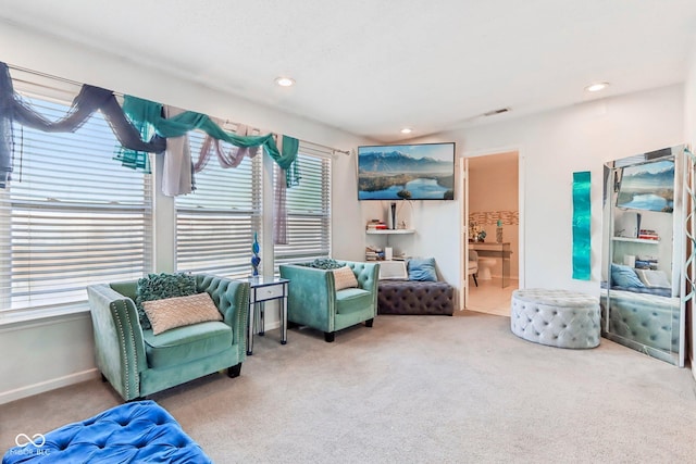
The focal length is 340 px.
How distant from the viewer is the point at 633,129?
12.1 feet

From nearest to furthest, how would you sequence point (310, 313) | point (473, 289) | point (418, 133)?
point (310, 313)
point (418, 133)
point (473, 289)

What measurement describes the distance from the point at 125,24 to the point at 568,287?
5.02 m

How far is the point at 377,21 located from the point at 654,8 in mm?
1824

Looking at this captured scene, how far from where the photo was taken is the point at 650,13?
7.62ft

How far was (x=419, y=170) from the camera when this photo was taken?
5023 millimetres

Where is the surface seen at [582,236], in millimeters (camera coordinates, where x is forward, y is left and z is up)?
(3969, -2719, -50)

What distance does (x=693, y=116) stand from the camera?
2738mm

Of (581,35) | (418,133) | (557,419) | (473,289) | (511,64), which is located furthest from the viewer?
(473,289)

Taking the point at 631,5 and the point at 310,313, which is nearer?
the point at 631,5

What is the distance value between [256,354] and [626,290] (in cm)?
377

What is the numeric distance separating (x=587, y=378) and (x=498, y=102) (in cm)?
293

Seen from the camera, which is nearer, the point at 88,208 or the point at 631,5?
the point at 631,5

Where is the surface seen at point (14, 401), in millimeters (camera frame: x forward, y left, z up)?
(2367, 2306, -1174)

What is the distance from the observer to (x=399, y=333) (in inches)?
153

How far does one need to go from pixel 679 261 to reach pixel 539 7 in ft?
8.19

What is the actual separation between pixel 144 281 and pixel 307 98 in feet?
8.09

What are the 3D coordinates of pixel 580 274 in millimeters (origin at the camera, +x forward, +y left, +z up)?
(3988, -2707, -494)

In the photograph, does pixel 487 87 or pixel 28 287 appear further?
pixel 487 87

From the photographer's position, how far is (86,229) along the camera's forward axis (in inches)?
107

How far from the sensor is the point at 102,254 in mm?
2793

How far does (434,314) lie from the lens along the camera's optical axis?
4664 millimetres

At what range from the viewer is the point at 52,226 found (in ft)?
8.41
